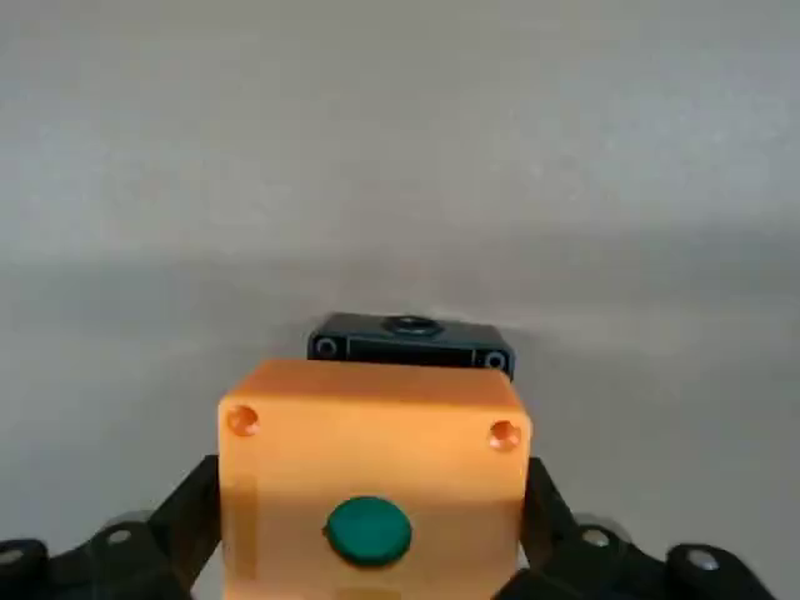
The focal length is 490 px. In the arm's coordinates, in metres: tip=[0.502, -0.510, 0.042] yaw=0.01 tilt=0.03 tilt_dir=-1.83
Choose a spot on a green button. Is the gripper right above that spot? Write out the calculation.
Green button: pixel (368, 526)
Going straight down, the gripper lands at: (376, 464)
Error right in the picture ~ 0.001 m
Error up in the picture ~ 0.004 m
Picture right, in the arm's axes = (cos(yaw), sin(yaw)) = (cos(0.01), sin(0.01)) = (1.000, 0.010)
Picture up, in the arm's axes = (-sin(yaw), cos(yaw)) = (-0.010, 1.000)
Move = error right * picture right + error up * picture up = 0.001 * (1.000, 0.010) + 0.004 * (-0.010, 1.000) = (0.001, 0.004) m
New position = tip + move = (0.502, -0.510) + (0.001, 0.004) = (0.503, -0.506) m
Length of the move = sqrt(0.001**2 + 0.004**2) = 0.004 m
Lined up (within 0.02 m)? 0.004 < 0.02, so yes
